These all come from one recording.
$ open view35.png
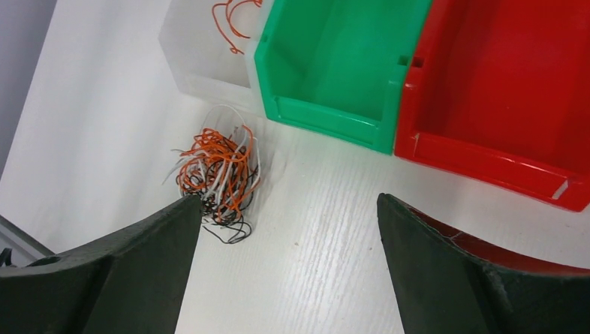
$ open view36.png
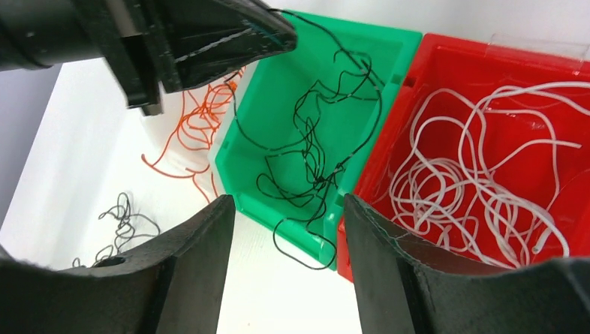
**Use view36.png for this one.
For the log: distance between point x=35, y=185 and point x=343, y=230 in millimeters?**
600

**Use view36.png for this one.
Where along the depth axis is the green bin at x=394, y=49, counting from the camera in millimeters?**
228

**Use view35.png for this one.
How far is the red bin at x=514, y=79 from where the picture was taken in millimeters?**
249

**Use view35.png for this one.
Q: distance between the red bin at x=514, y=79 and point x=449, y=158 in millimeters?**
89

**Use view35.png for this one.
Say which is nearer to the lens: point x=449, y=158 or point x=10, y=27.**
point x=449, y=158

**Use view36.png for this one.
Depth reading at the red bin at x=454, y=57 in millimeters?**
204

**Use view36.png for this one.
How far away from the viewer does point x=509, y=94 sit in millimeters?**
202

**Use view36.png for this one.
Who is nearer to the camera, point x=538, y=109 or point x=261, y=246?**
point x=538, y=109

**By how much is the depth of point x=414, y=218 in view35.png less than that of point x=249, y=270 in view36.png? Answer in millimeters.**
220

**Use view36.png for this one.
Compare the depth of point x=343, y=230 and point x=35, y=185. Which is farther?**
point x=35, y=185

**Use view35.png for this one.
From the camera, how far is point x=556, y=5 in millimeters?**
243

